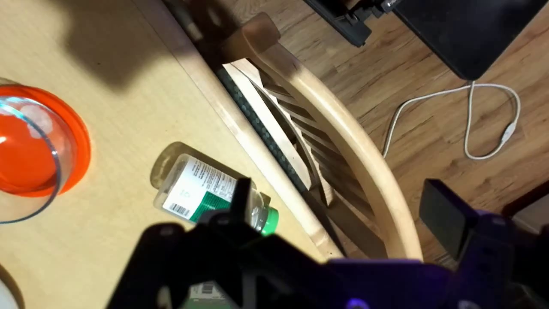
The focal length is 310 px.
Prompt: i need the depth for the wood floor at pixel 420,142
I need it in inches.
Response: Roughly 57.0 inches

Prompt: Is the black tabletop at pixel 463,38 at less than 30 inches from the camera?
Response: Yes

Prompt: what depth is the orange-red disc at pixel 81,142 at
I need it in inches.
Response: Roughly 16.5 inches

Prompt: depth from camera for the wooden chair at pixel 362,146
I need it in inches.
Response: Roughly 14.5 inches

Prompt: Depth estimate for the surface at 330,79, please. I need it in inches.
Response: Roughly 51.1 inches

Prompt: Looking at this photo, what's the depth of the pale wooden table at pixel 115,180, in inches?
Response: Roughly 17.8 inches

